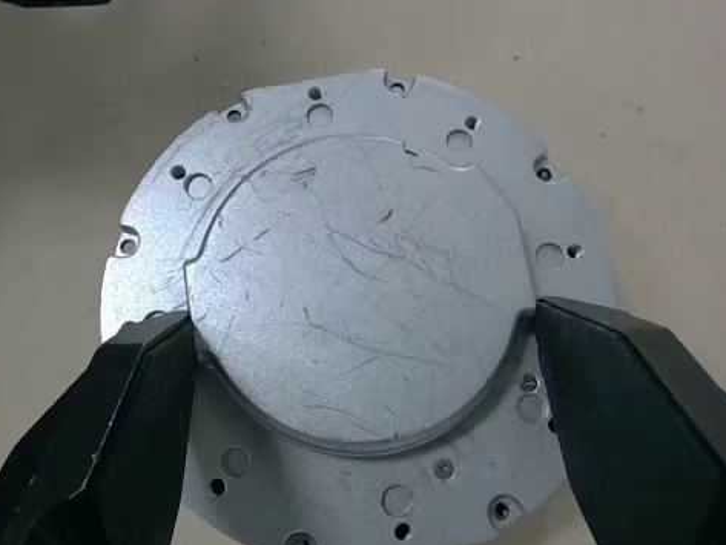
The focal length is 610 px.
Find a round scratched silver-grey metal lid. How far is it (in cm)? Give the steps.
Location: (358, 234)
Endpoints: (201, 345), (612, 274)
Size in the image = sqrt((612 - 201)^2 + (345 - 274)^2) = 417 px
Real size ≈ 7.1 cm
Depth = focal length * real size / size in the image = 610 * 7.1 / 417 = 10.4 cm
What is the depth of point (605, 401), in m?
0.079
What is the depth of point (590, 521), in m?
0.082
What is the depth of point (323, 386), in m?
0.095
